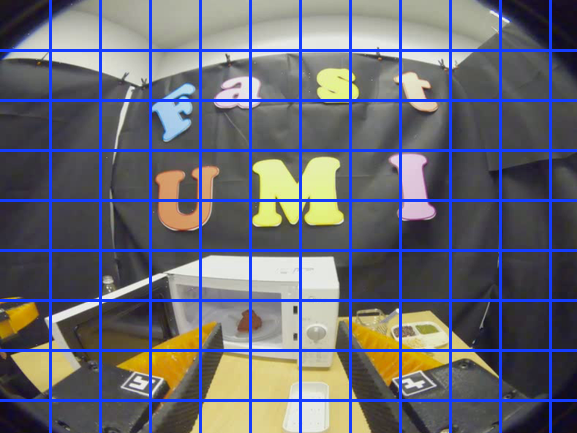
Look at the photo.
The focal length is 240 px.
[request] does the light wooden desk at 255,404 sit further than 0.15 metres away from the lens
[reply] Yes.
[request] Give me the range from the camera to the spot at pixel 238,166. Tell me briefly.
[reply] Looks like 0.972 metres.
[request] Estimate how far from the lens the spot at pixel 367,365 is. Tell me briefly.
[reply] About 0.082 metres from the camera.
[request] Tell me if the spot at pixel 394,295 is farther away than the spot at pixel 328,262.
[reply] Yes.
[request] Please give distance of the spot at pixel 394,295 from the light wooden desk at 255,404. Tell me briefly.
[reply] It's about 0.718 metres.
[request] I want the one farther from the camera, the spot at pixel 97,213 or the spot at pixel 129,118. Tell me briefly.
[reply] The spot at pixel 129,118, it's more distant.
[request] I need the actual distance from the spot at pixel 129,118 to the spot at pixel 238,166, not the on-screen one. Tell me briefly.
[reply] That's roughly 0.851 metres.
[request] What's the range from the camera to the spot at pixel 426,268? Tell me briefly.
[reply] About 0.817 metres from the camera.
